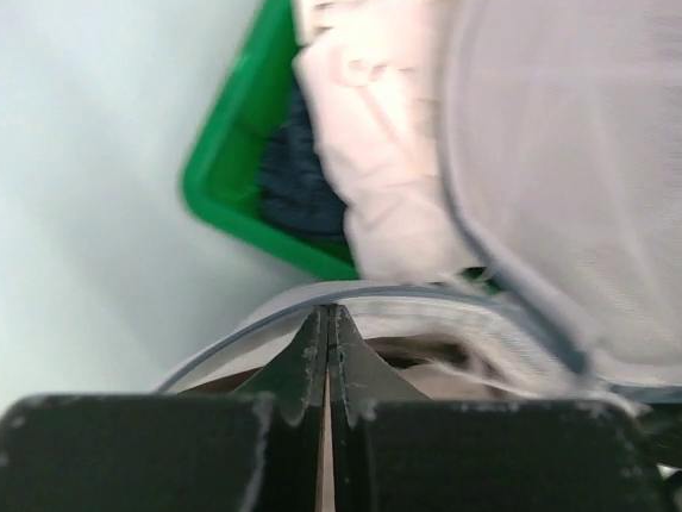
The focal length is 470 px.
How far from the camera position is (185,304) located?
272 mm

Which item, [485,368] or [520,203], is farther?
[520,203]

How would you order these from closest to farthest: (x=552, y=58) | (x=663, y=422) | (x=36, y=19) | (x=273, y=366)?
(x=273, y=366) < (x=663, y=422) < (x=552, y=58) < (x=36, y=19)

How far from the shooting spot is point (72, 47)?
0.866ft

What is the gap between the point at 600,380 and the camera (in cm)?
13.8

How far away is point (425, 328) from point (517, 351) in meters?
0.029

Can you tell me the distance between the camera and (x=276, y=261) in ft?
0.895

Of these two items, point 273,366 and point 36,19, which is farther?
point 36,19

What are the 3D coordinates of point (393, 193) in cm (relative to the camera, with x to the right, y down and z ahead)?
(2.1, -2.6, 19.5)

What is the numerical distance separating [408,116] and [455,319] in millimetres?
99

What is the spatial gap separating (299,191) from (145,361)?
0.488 ft

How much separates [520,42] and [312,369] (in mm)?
181

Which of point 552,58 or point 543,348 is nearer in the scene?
point 543,348

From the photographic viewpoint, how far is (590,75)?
0.191 meters

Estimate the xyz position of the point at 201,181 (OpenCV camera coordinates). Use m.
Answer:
(-0.065, -0.035, 0.213)

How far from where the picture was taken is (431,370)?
15.4 cm

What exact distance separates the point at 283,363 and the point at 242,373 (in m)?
0.064

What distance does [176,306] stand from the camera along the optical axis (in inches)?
10.69

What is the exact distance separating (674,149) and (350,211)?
12.7 cm

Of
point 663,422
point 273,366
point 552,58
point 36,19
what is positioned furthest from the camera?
point 36,19

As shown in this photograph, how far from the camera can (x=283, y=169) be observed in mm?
215

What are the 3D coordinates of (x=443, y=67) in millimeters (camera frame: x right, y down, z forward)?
(46, -86, 211)

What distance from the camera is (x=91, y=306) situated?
0.887 ft
